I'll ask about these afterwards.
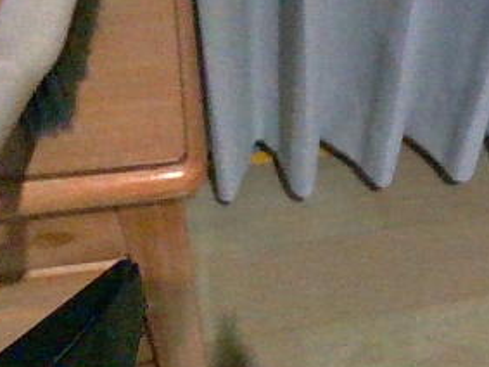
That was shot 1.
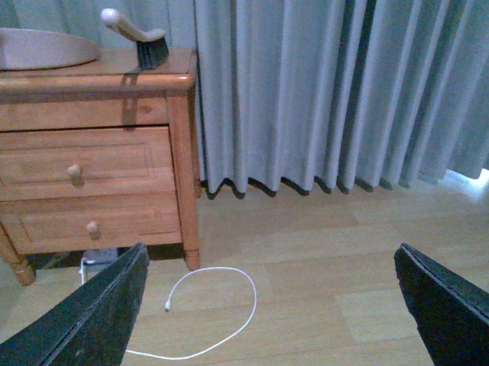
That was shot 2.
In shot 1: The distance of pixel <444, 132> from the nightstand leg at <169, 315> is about 24 in.
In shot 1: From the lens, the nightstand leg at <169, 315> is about 21 in away.
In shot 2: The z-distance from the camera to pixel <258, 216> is 41 in.
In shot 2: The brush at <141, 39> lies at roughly 21 in from the camera.
